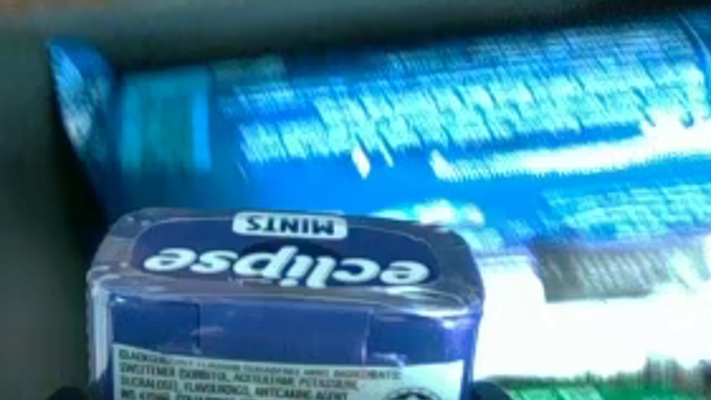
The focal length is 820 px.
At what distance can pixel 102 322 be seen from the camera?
0.261ft

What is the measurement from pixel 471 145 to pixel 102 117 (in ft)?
0.234

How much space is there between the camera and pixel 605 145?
15.4cm

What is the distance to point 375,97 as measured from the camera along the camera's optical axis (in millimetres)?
155

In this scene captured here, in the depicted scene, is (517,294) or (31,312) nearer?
(31,312)

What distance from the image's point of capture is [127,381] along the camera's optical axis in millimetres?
81

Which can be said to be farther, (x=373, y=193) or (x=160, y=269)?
(x=373, y=193)

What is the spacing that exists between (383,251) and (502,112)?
7.2 centimetres

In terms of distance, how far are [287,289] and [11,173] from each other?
8.2 centimetres

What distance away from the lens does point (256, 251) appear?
3.39 inches

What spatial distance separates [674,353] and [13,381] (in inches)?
5.05

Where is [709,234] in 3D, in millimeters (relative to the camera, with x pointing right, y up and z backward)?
(71, -7, -174)

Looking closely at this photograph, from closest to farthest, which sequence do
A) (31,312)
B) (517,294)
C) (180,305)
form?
(180,305) → (31,312) → (517,294)

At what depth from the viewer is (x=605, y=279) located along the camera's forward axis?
173 millimetres

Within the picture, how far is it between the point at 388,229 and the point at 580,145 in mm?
72

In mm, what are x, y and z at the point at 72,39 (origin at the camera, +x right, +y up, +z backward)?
(-57, 32, -157)

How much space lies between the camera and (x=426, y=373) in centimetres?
8.2

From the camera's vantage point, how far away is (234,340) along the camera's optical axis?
80 mm

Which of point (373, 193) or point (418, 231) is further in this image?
point (373, 193)

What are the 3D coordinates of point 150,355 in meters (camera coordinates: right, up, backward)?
(-0.020, -0.015, -0.080)

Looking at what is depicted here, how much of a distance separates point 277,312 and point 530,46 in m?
0.096

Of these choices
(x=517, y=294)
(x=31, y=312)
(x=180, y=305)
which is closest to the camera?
(x=180, y=305)

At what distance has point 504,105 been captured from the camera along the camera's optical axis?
0.154m
